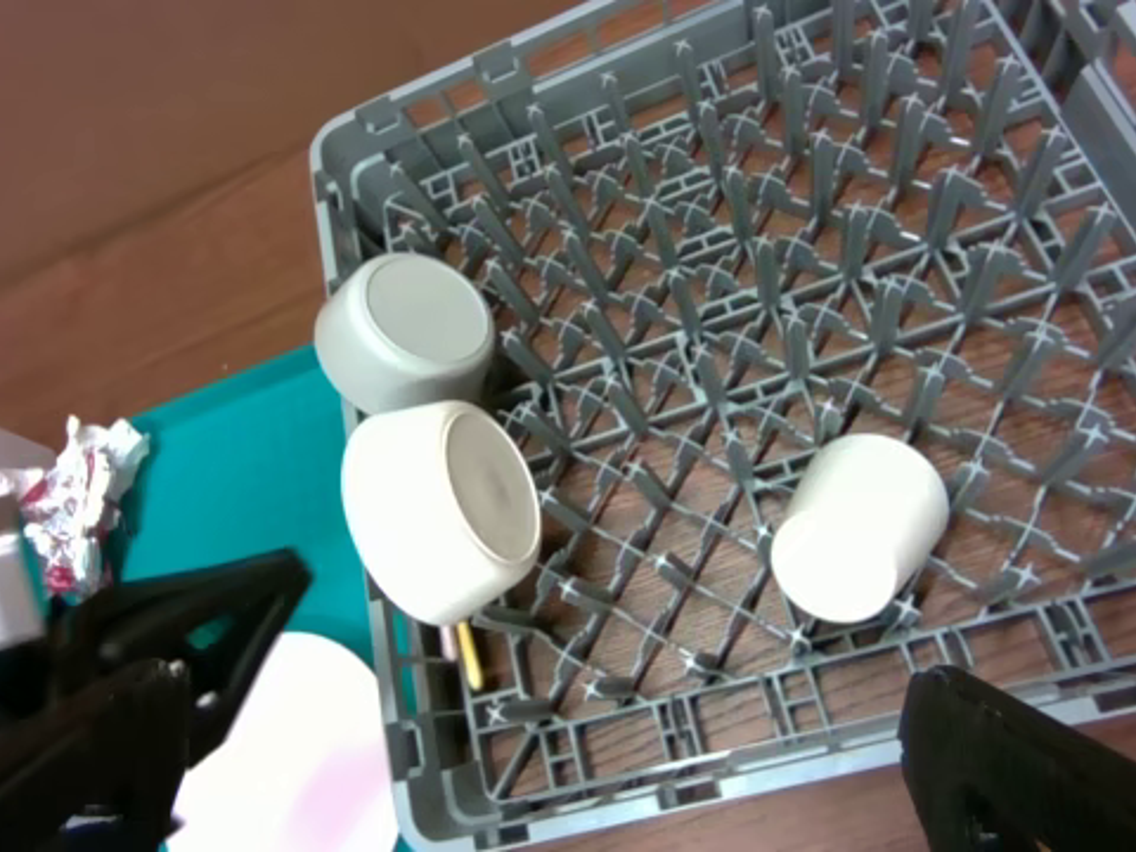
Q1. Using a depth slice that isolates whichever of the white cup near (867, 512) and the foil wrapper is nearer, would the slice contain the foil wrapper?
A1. No

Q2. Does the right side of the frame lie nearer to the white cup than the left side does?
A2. Yes

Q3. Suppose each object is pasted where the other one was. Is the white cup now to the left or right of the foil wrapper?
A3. Left

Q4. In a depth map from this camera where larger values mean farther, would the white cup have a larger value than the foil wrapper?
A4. No

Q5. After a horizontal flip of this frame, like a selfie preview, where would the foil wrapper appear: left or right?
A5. Right

